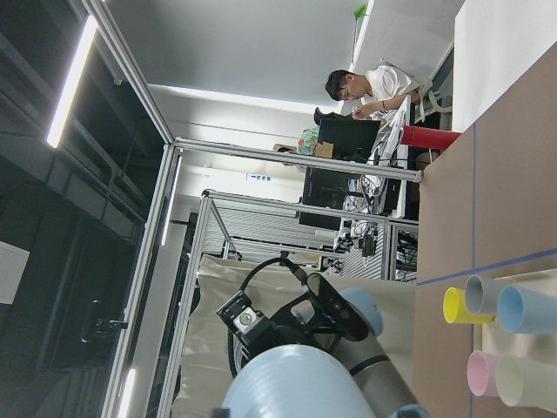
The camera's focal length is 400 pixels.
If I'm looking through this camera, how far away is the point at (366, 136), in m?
2.24 metres

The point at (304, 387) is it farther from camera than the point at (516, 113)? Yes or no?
No

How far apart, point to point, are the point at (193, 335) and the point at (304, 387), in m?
1.78 metres

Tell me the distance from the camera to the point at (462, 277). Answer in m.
1.03 metres

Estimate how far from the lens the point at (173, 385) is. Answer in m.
1.80 metres

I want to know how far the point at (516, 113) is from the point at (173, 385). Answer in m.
1.69 metres

